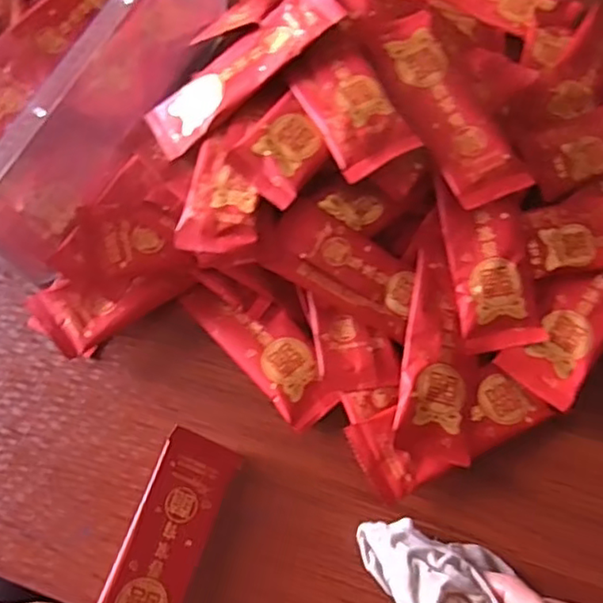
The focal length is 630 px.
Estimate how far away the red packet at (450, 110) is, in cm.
38.8
